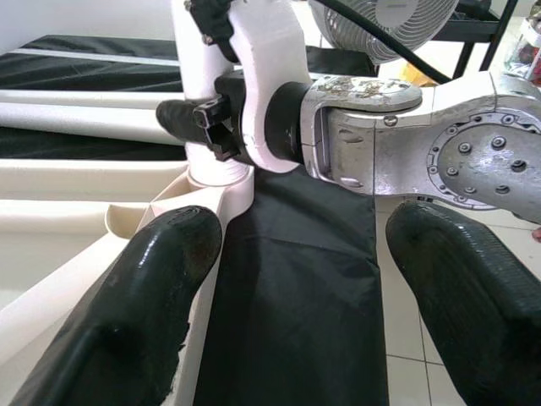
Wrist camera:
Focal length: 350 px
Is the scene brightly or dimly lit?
The scene is brightly lit, with some very bright white areas.

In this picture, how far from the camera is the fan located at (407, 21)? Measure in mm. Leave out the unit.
598

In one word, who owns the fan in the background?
Unknown

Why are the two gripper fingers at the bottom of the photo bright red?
They aren't red; they're black.

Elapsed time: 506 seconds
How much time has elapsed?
The elapsed time is 506 seconds.

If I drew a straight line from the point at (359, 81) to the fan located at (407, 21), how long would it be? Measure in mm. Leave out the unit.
538

